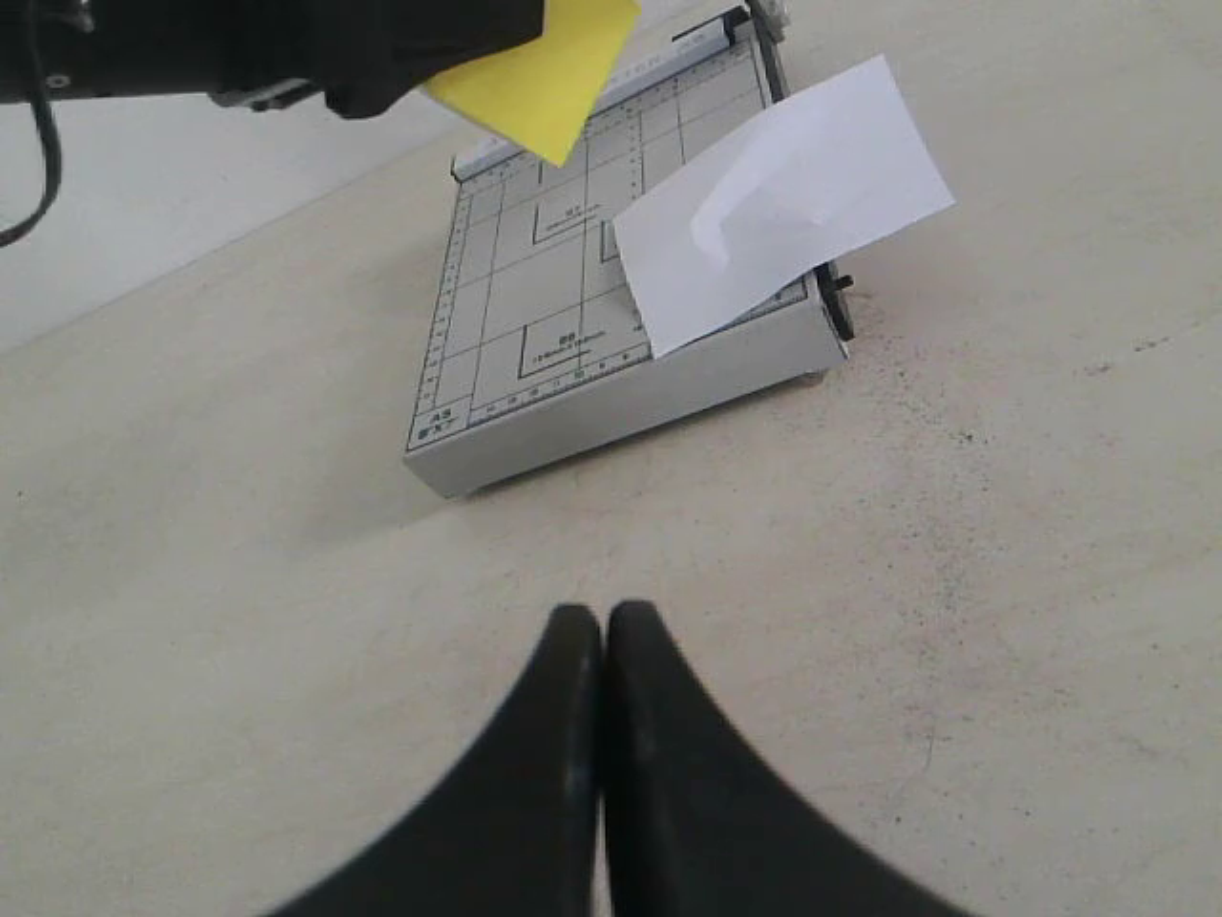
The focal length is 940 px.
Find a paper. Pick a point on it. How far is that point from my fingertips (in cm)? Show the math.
Where the fingertips would meet: at (603, 667), depth: about 12.0 cm
Paper: at (829, 170), depth: about 35.5 cm
Forward = object depth - fingertip depth = 35.5 - 12.0 = 23.5 cm
Right of the fingertips: about 8.4 cm
Down from the fingertips: about -12.5 cm
Distance = sqrt(forward^2 + right^2 + down^2) = sqrt(23.5^2 + 8.4^2 + (-12.5)^2) = 27.9 cm
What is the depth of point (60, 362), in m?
0.778
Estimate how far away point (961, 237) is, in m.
0.362
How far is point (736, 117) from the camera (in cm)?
42.3
